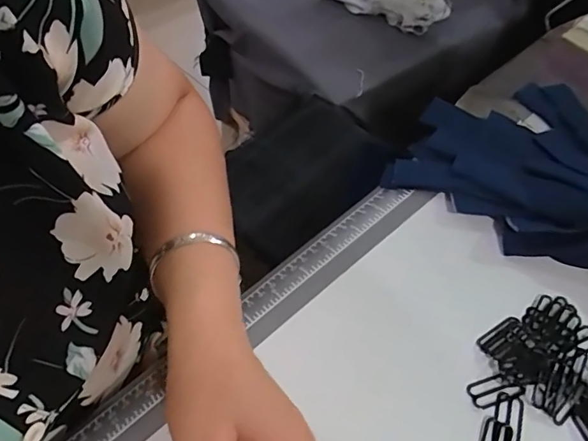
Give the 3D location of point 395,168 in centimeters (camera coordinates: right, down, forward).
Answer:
(7.9, -4.1, 37.9)

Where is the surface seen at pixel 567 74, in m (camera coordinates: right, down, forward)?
(0.245, -0.131, 0.443)

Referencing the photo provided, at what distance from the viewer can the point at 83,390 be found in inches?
12.76

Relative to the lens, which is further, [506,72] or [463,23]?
[463,23]

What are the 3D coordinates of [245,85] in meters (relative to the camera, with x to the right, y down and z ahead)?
(-0.112, -0.307, 1.067)

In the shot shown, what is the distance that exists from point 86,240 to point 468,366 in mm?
237

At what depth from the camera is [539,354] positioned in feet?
1.009

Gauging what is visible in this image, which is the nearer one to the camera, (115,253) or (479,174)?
(115,253)

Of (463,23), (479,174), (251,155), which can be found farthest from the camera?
(463,23)

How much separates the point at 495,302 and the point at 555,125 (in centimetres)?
16.7

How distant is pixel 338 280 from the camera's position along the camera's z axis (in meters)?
0.325

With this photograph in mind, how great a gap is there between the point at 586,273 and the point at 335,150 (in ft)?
1.330

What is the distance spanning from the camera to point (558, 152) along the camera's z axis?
0.372 meters

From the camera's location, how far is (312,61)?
33.07 inches

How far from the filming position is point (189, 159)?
33.3 centimetres

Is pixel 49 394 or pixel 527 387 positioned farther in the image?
pixel 527 387

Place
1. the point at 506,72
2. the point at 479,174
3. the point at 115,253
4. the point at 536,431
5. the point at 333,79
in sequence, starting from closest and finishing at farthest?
1. the point at 115,253
2. the point at 536,431
3. the point at 479,174
4. the point at 506,72
5. the point at 333,79

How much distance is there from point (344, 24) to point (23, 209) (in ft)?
2.688

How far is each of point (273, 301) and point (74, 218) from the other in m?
0.149

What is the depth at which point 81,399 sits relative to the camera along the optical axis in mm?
323

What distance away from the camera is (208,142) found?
0.346m

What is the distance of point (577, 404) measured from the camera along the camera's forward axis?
29.5cm

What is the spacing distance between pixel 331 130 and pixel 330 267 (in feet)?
1.435
